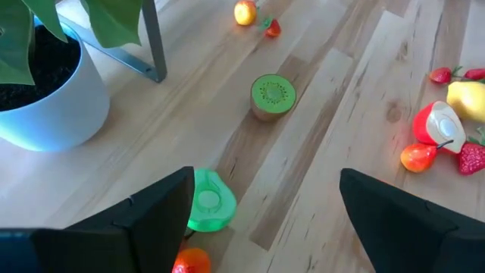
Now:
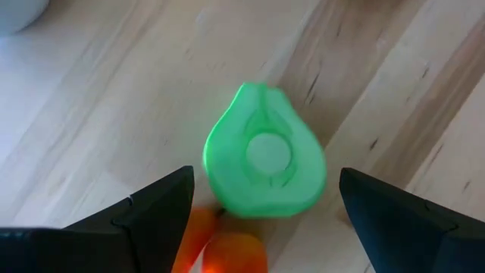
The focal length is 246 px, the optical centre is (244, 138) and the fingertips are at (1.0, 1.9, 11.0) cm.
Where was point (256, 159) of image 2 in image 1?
[202, 201]
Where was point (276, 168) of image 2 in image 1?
[212, 205]
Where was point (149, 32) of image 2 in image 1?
[148, 146]
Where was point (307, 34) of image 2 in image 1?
[229, 145]
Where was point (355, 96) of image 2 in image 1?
[253, 175]
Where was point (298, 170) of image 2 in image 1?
[223, 206]
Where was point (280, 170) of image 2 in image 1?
[213, 206]
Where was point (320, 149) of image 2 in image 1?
[234, 198]
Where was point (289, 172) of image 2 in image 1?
[218, 206]
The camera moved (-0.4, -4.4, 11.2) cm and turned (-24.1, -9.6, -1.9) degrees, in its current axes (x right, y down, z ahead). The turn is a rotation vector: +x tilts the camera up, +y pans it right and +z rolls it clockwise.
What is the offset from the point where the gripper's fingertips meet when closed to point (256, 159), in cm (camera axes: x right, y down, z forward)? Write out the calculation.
In image 1: (202, 201)
Lens distortion: small
Without the rotation = (202, 201) rotated by (24.1, 9.6, 1.9) degrees = (244, 95)
Shift in y = 95 - 159 = -64 px
Pixels from centre = 95 - 138 = -43 px
Depth = (focal length * move down - pixels from centre * move ahead) / shift = (246 * (-4.4) - (-43) * 11.2) / (-64) = (-1082.4 - (-481.6)) / (-64) = -600.8 / (-64) = 9.4 cm
Right of the camera = (x - centre x) * depth / focal length = (256 - 244) * 9.4 / 246 = 0.5 cm
Down from the camera = (y - centre y) * depth / focal length = (159 - 138) * 9.4 / 246 = 0.8 cm
From the fingertips = (right, down, depth) - fingertips = (0.5, 0.8, 9.4) - (1.0, 1.9, 11.0) = (-0.5, -1.1, -1.6) cm
Between the fingers? maybe
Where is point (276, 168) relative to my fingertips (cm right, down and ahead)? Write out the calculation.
In image 1: (212, 205)
Lens distortion: small
Without the rotation = (212, 205) rotated by (24.1, 9.6, 1.9) degrees = (254, 99)
Shift in y = 99 - 168 = -69 px
Pixels from centre = 99 - 138 = -39 px
Depth = (focal length * move down - pixels from centre * move ahead) / shift = (246 * (-4.4) - (-39) * 11.2) / (-69) = (-1082.4 - (-436.8)) / (-69) = -645.6 / (-69) = 9.4 cm
Right of the camera = (x - centre x) * depth / focal length = (276 - 244) * 9.4 / 246 = 1.2 cm
Down from the camera = (y - centre y) * depth / focal length = (168 - 138) * 9.4 / 246 = 1.1 cm
From the fingertips = (right, down, depth) - fingertips = (1.2, 1.1, 9.4) - (1.0, 1.9, 11.0) = (0.2, -0.8, -1.6) cm
Between the fingers? maybe
